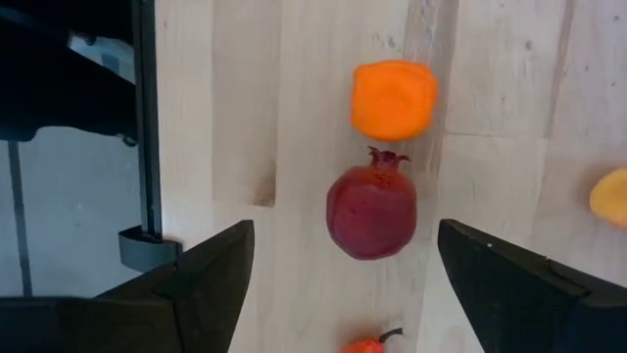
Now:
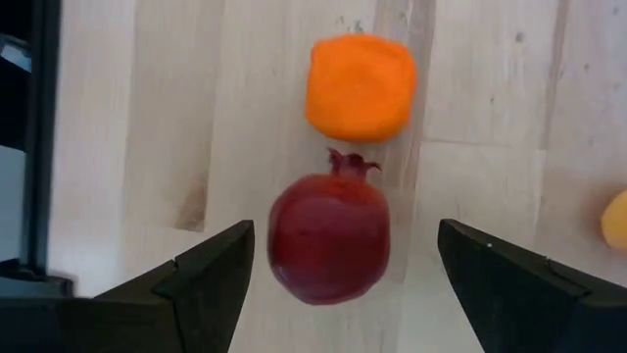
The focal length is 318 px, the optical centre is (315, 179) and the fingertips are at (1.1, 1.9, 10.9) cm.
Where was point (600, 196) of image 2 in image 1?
[593, 174]
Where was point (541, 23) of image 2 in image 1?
[548, 31]
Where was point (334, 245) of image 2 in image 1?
[374, 219]
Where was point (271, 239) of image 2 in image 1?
[330, 215]
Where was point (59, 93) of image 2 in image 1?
[157, 99]
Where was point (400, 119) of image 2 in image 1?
[423, 123]
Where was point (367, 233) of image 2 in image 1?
[399, 211]
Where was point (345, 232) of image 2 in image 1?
[382, 211]
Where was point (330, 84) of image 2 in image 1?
[369, 99]
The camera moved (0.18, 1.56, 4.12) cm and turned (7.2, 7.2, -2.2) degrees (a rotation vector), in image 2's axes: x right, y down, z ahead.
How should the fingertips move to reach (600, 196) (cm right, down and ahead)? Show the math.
Match in image 1: (593, 174)
Lens distortion: small
With the camera's turn undone = (593, 174) rotated by (-7.2, -7.2, 2.2) degrees = (530, 222)
Disparity in x = 530 − 600 = -70 px
Pixels from centre = 530 − 315 = 215 px
Depth = (focal length × move right − pixels from centre × move ahead) / disparity = (318 × 0.18 − 215 × 4.12) / (-70) = (57.24 − 885.8) / (-70) = -828.56 / (-70) = 11.8 cm
Right of the camera = (x − centre x) × depth / focal length = (600 − 315) × 11.8 / 318 = 10.6 cm
Down from the camera = (y − centre y) × depth / focal length = (196 − 179) × 11.8 / 318 = 0.6 cm
Offset = (right, down, depth) − fingertips = (10.6, 0.6, 11.8) − (1.1, 1.9, 10.9) = (9.5, -1.3, 0.9) cm
If I closed now, would that point be between the fingertips? no
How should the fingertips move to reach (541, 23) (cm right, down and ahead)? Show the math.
Match in image 1: (548, 31)
Lens distortion: small
With the camera's turn undone = (548, 31) rotated by (-7.2, -7.2, 2.2) degrees = (487, 93)
Disparity in y = 93 − 23 = 70 px
Pixels from centre = 93 − 179 = -86 px
Depth = (focal length × move down − pixels from centre × move ahead) / disparity = (318 × 1.56 − (-86) × 4.12) / 70 = (496.08 − (-354.32)) / 70 = 850.4 / 70 = 12.1 cm
Right of the camera = (x − centre x) × depth / focal length = (541 − 315) × 12.1 / 318 = 8.6 cm
Down from the camera = (y − centre y) × depth / focal length = (23 − 179) × 12.1 / 318 = -5.9 cm
Offset = (right, down, depth) − fingertips = (8.6, -5.9, 12.1) − (1.1, 1.9, 10.9) = (7.5, -7.8, 1.2) cm
If I closed now, would that point be between the fingertips? no
